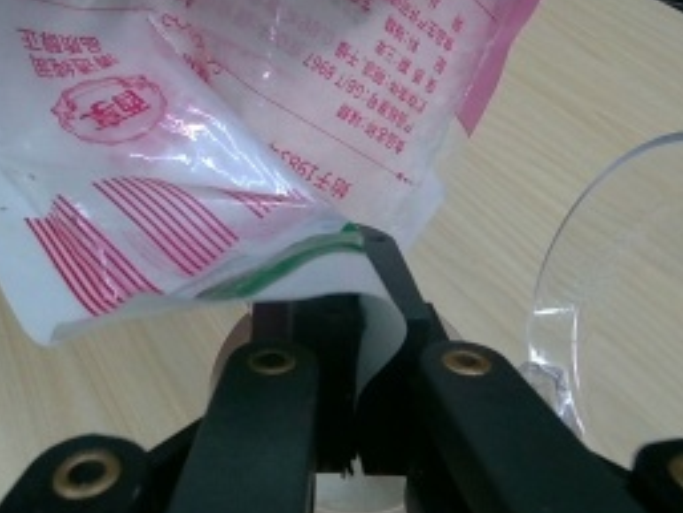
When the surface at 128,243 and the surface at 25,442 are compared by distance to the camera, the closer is the surface at 128,243.
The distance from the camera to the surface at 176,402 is 0.251 m.
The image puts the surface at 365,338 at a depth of 0.088 m.
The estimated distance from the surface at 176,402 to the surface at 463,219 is 0.184 m.
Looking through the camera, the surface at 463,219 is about 0.332 m away.
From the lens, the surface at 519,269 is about 0.314 m away.
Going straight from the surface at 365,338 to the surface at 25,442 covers 0.210 m.
